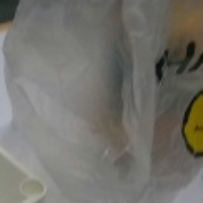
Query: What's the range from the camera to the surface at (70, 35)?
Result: about 23.5 centimetres
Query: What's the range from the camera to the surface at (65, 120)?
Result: about 26.2 centimetres
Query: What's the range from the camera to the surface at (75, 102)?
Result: about 25.2 centimetres
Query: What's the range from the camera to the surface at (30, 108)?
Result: about 27.1 centimetres
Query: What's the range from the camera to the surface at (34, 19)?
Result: about 24.1 centimetres
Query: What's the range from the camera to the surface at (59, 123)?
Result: about 26.5 centimetres
